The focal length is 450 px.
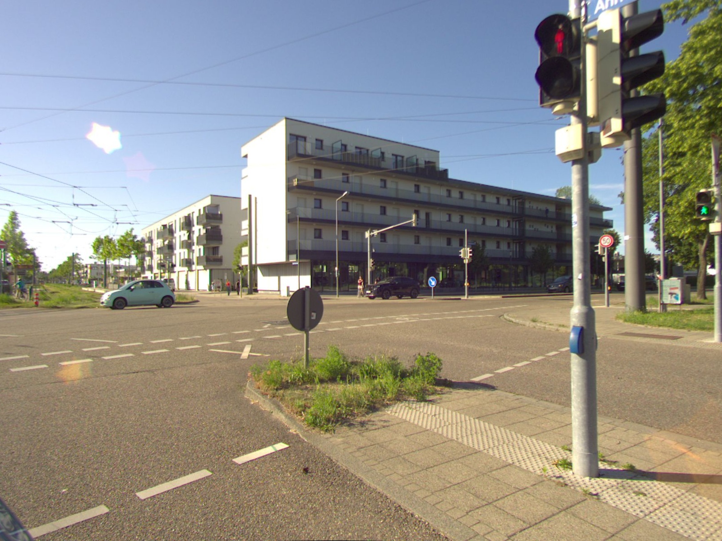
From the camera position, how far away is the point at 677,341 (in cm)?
938

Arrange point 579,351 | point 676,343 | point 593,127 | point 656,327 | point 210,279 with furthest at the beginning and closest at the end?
point 210,279 → point 656,327 → point 676,343 → point 579,351 → point 593,127

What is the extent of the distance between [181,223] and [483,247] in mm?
51978

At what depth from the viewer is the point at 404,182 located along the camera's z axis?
5044 centimetres

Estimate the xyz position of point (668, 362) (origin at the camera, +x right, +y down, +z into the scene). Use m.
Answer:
(4.71, 1.37, 7.16)

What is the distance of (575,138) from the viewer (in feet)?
10.2

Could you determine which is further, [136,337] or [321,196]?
[321,196]

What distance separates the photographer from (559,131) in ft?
10.1

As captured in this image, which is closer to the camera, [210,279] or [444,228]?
[444,228]

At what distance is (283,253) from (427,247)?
18021 millimetres

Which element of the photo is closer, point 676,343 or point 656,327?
point 676,343

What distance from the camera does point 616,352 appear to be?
8.15 metres

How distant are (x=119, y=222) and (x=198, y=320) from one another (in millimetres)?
32773

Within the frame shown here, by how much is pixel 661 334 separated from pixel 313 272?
108 ft

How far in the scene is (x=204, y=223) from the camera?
62351 millimetres

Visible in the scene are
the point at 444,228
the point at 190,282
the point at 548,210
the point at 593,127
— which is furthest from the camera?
the point at 190,282

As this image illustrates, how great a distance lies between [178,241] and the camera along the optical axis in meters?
78.3

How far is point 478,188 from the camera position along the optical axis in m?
56.3

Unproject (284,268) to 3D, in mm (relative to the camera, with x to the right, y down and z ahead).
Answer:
(-7885, -268, 46133)

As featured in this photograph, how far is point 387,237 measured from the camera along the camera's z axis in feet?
161

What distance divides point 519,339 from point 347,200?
3726cm

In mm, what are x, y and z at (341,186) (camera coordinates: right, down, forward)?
(-1990, -8240, 45373)

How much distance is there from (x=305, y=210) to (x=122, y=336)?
33364 mm
